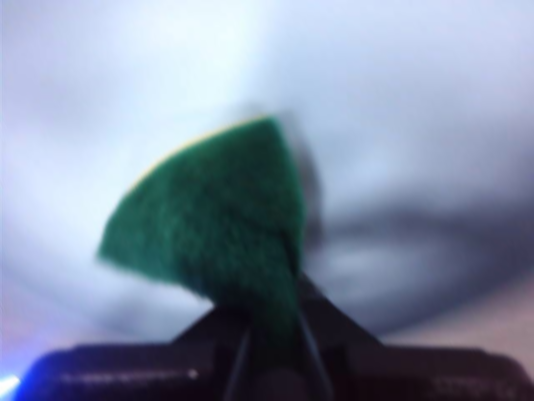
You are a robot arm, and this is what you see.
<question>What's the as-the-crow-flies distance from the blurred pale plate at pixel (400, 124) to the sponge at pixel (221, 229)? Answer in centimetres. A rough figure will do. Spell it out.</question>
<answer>Nine centimetres</answer>
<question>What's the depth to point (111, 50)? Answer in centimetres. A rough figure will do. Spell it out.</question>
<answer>Fifteen centimetres</answer>
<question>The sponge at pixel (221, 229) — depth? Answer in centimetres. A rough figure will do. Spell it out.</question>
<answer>Eleven centimetres</answer>
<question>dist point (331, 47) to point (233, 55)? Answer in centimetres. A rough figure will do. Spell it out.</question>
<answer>Four centimetres</answer>
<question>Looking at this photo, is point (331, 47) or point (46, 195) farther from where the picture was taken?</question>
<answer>Point (46, 195)</answer>
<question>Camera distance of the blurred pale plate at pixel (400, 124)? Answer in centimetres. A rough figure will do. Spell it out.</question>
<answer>Sixteen centimetres</answer>
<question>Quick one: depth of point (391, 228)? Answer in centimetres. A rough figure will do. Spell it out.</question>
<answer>Eighteen centimetres</answer>
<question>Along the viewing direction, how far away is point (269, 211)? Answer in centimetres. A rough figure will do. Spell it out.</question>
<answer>Thirteen centimetres</answer>
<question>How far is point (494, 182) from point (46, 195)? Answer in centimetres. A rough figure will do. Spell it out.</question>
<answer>Twenty centimetres</answer>
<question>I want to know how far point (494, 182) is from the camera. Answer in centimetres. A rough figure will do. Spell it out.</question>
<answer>Sixteen centimetres</answer>
